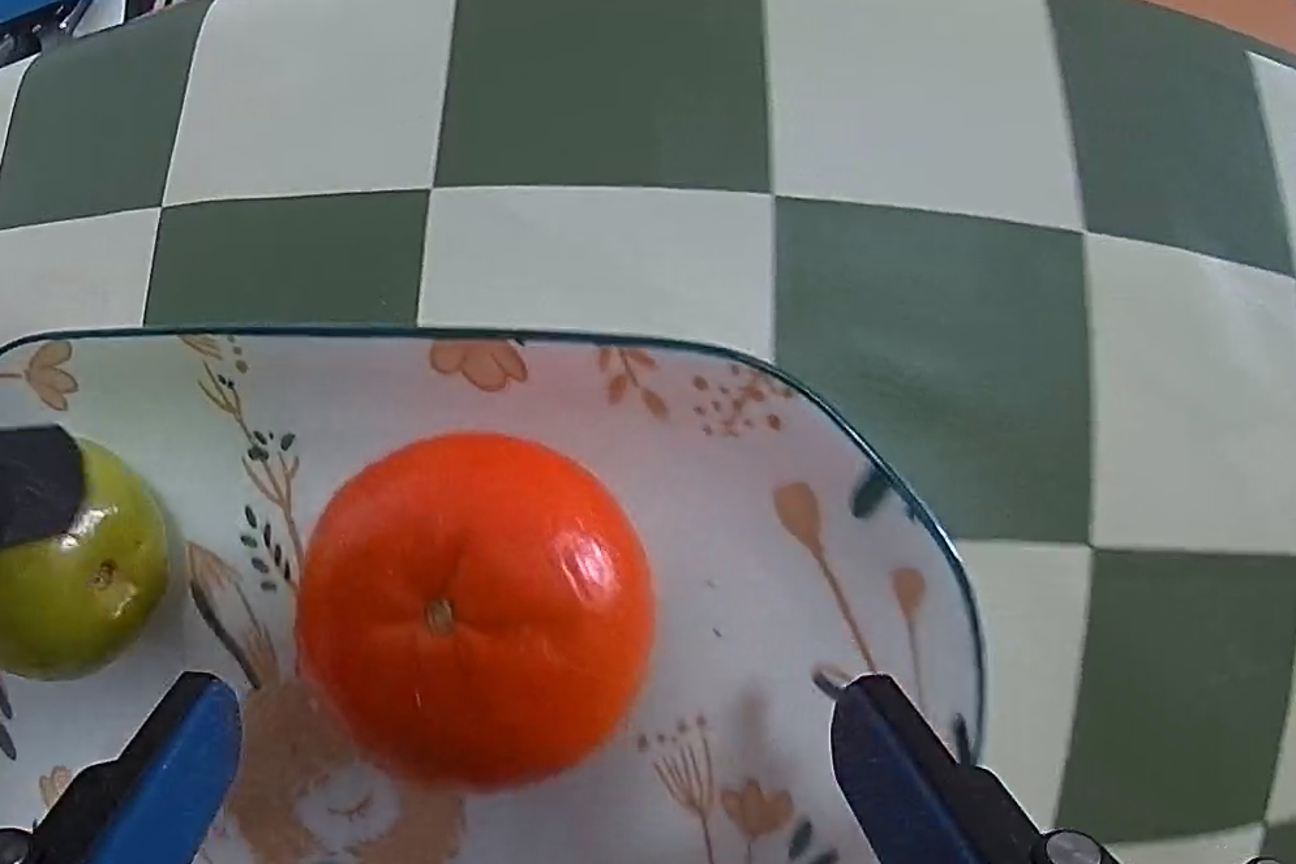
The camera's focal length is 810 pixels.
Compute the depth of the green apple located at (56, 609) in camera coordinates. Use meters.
Looking through the camera, the green apple located at (56, 609) is about 0.147 m away.
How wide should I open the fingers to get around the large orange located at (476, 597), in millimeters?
The width of the large orange located at (476, 597) is 59 mm.
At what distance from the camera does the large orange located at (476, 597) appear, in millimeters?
Seen from the camera, the large orange located at (476, 597) lies at a depth of 120 mm.
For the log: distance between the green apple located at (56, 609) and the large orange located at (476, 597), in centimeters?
The green apple located at (56, 609) and the large orange located at (476, 597) sit about 9.7 cm from each other.
